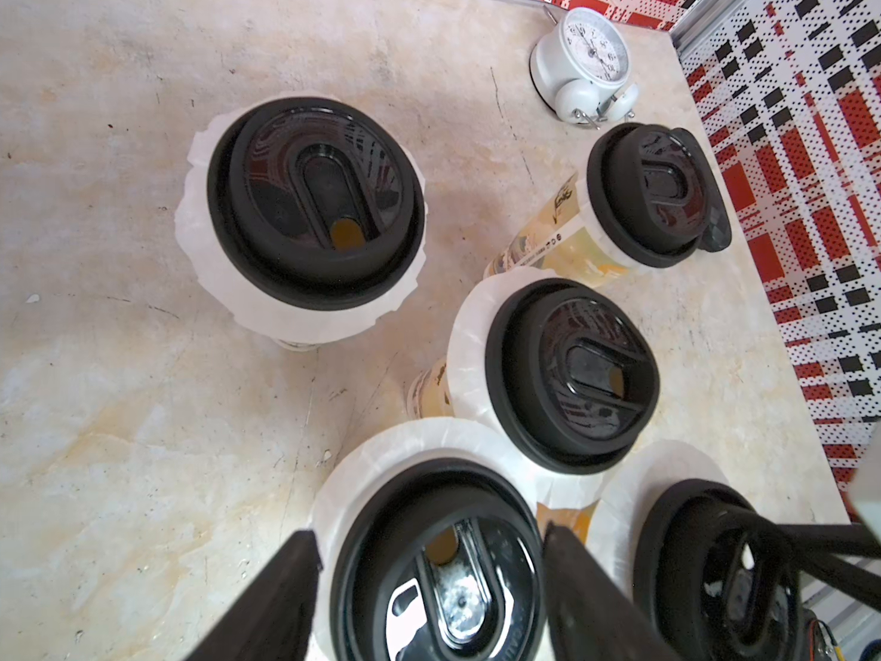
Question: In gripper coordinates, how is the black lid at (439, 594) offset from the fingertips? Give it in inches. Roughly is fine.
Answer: Right 0 inches, then down 2 inches, then forward 1 inch

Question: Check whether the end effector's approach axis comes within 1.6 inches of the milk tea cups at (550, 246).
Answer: No

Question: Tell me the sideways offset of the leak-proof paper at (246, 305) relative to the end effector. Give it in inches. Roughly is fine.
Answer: Left 3 inches

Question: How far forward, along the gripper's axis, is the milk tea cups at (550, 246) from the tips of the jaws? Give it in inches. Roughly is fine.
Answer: 9 inches

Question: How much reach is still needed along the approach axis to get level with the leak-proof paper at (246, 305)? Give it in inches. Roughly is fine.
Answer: 3 inches

